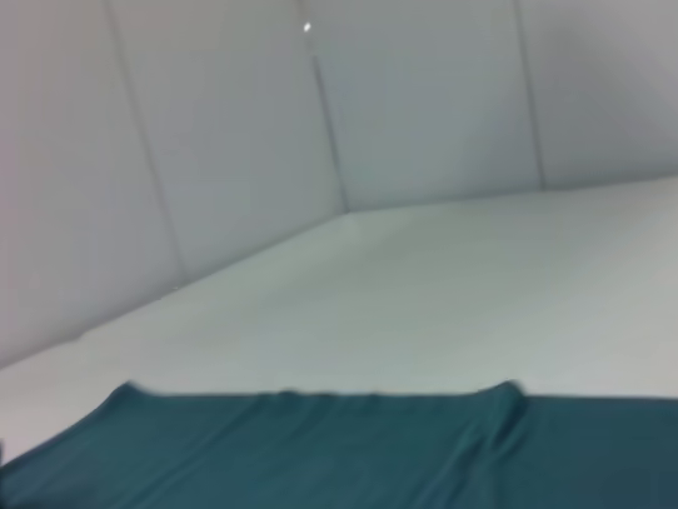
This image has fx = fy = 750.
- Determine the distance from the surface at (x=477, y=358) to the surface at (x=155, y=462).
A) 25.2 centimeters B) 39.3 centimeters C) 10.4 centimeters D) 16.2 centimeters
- A
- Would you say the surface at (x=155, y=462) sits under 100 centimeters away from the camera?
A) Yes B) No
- A
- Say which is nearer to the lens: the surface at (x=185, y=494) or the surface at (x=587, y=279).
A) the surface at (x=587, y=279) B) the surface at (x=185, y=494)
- B
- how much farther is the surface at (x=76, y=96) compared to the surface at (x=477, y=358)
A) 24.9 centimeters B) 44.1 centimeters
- B
